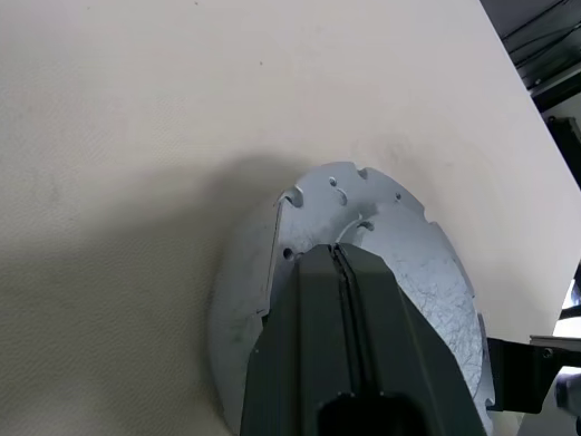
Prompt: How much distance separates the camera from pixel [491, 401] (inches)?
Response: 5.1 in

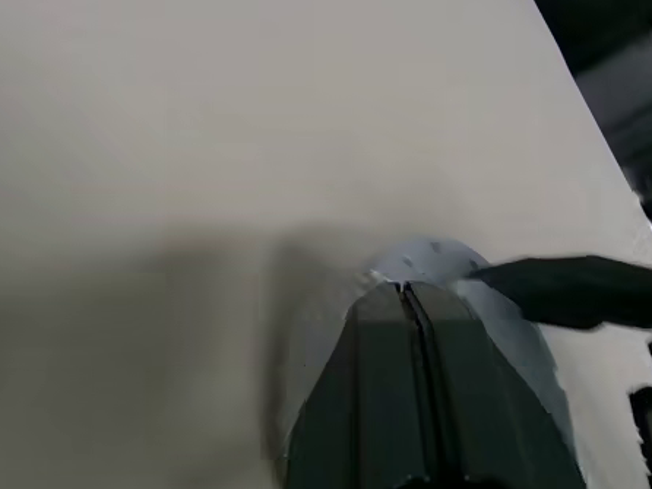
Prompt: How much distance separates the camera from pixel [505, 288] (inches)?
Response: 6.7 in

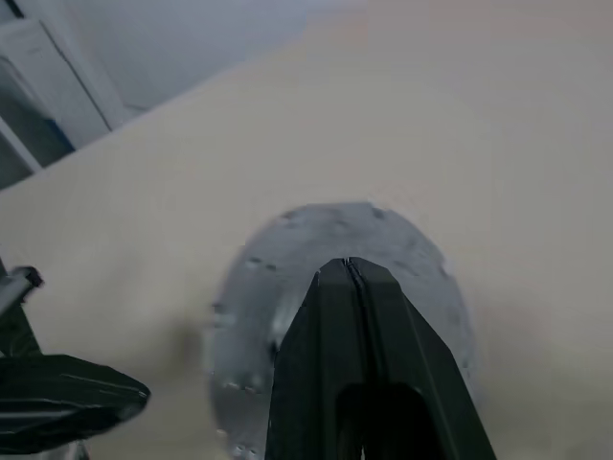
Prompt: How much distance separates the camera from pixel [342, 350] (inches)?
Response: 2.5 in

